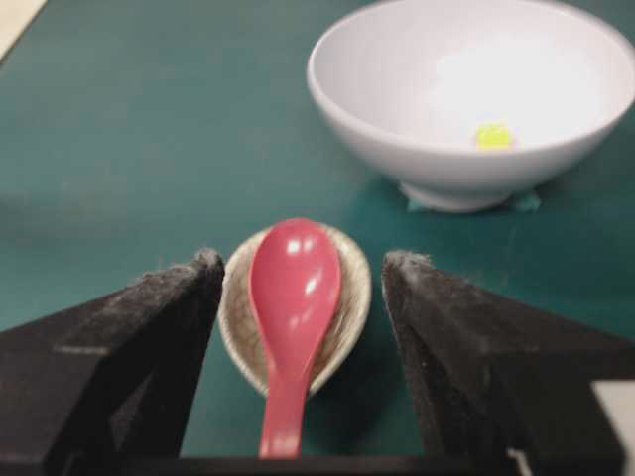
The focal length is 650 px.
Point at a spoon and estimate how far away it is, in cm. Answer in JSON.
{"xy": [295, 288], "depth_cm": 26.6}
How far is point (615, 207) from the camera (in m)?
0.321
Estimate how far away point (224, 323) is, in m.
0.260
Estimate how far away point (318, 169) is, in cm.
36.8
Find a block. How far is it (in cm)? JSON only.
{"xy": [493, 136], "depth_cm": 33.7}
